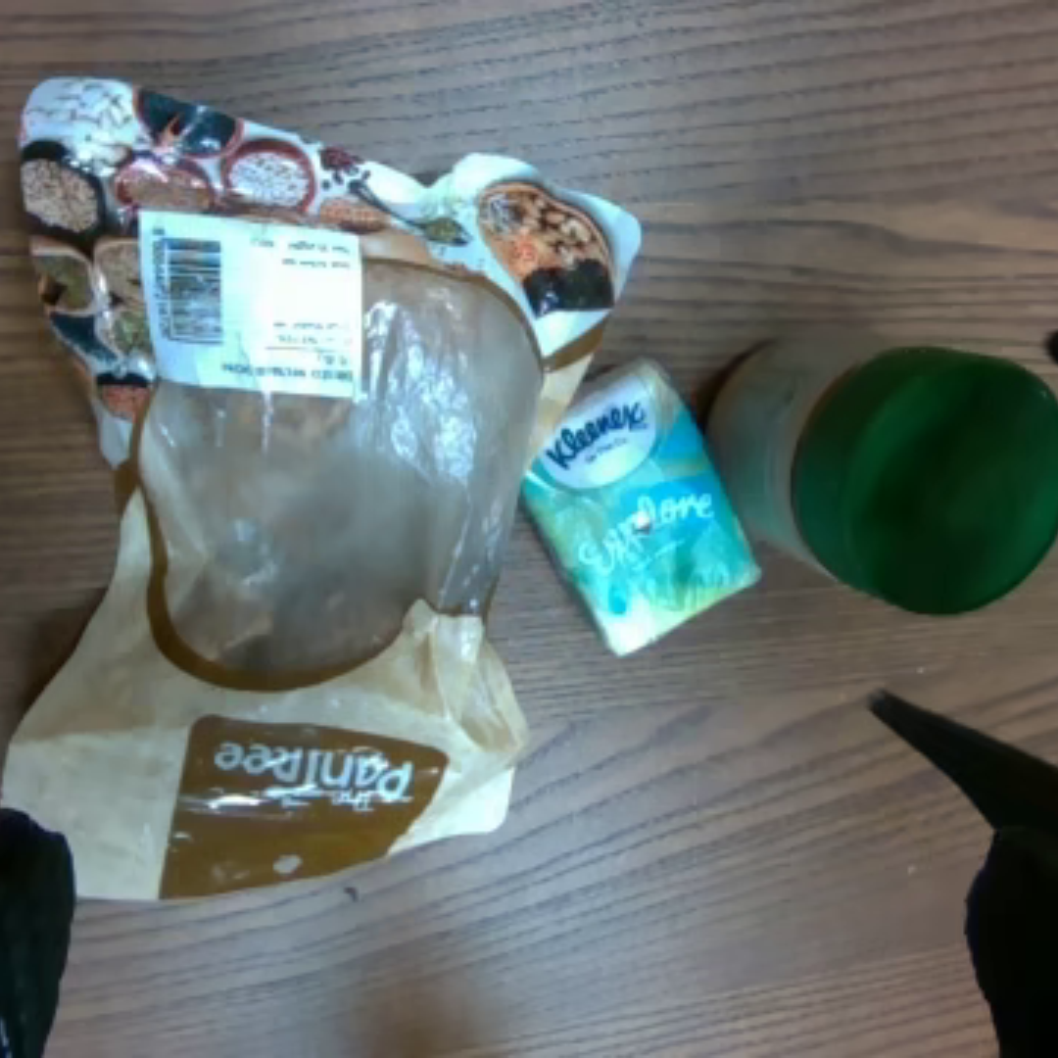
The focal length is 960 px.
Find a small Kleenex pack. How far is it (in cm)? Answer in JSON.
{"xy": [621, 489], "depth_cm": 27.3}
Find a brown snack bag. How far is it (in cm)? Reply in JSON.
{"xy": [327, 318], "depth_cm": 22.2}
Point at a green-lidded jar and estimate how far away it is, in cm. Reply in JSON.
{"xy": [891, 445], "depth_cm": 22.7}
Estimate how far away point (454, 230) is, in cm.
23.4
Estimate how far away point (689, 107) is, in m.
0.280
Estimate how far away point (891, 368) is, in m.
0.232
